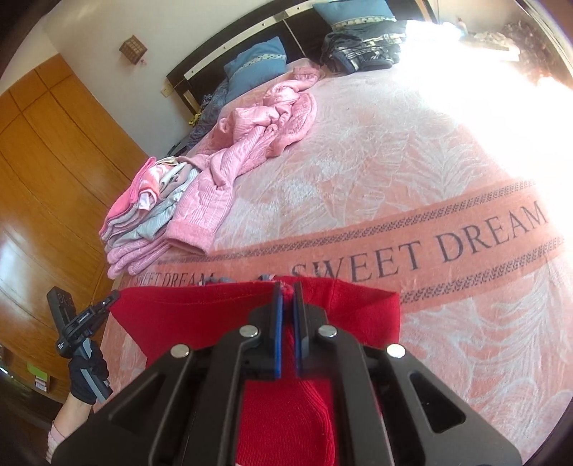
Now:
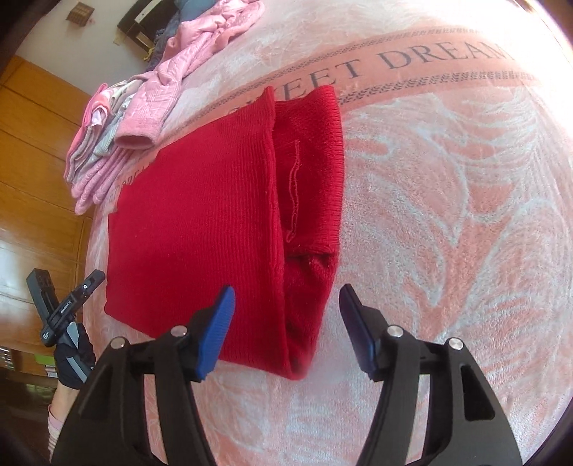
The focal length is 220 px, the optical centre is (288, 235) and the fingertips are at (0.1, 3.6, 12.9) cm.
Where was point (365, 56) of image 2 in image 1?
[425, 238]
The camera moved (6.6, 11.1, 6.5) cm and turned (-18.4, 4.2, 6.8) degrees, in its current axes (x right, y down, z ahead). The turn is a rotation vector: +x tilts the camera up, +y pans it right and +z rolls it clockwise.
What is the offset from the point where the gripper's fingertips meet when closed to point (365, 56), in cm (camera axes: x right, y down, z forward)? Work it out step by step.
Same point in image 1: (425, 238)
Lens distortion: too large to triangulate
Depth ≈ 17.9 cm
Right of the camera ≈ 8.9 cm
Down from the camera ≈ -20.5 cm
From the fingertips = (right, down, depth) − fingertips = (8.9, -20.5, 17.9) − (0.1, 3.6, 12.9) = (8.8, -24.1, 5.0) cm
Between the fingers? no
